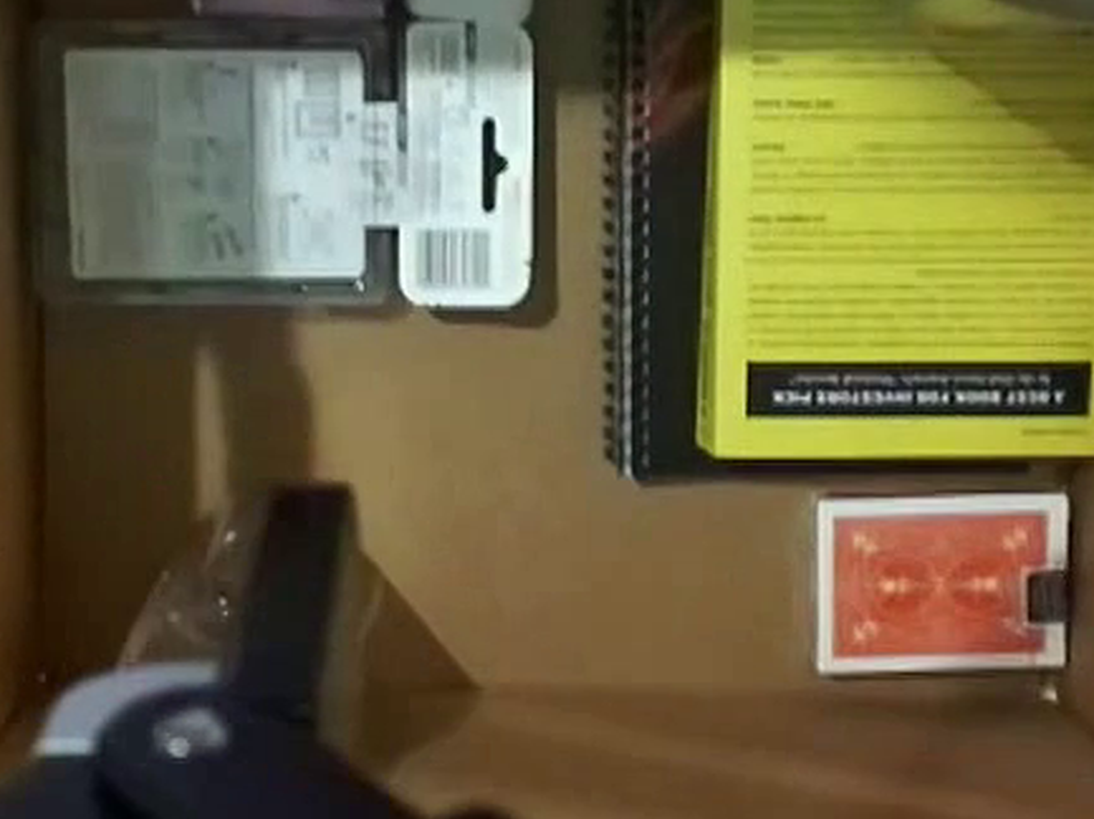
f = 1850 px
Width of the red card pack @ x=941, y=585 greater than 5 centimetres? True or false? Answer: true
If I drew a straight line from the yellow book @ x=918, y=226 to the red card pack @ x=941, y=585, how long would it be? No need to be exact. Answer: Around 14 centimetres.
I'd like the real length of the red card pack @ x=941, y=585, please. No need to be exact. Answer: It comes to about 9 centimetres.
